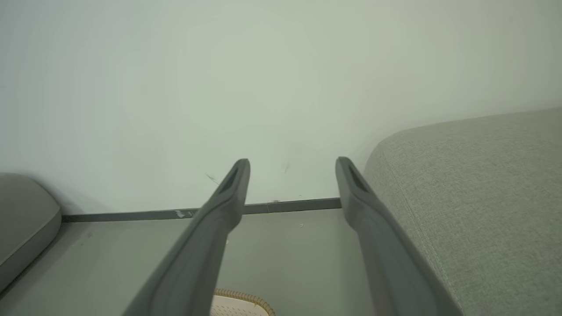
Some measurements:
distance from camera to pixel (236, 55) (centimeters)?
About 47.1 cm
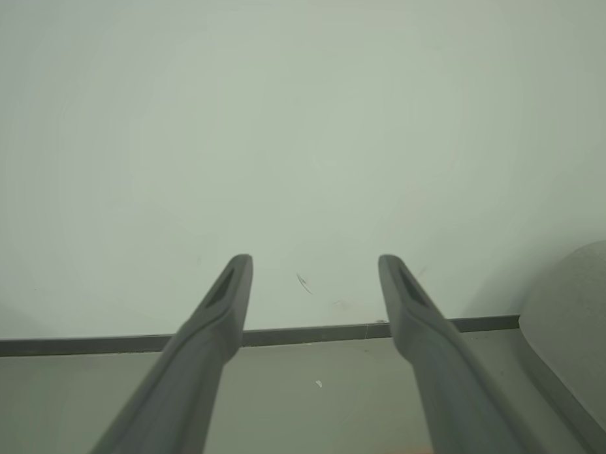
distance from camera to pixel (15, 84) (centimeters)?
About 42.2 cm
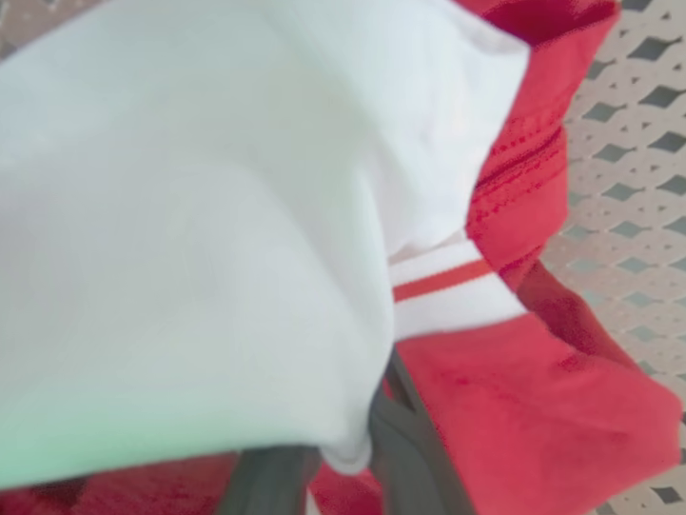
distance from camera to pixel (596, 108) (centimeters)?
About 11.0 cm
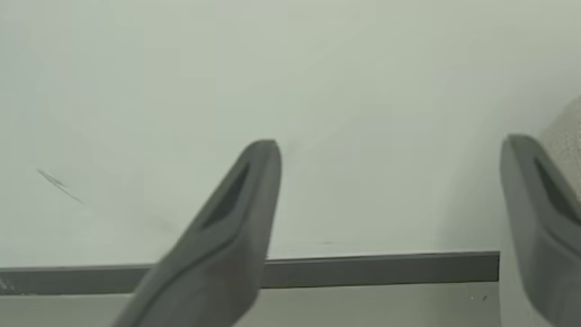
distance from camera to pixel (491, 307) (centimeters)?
About 57.4 cm
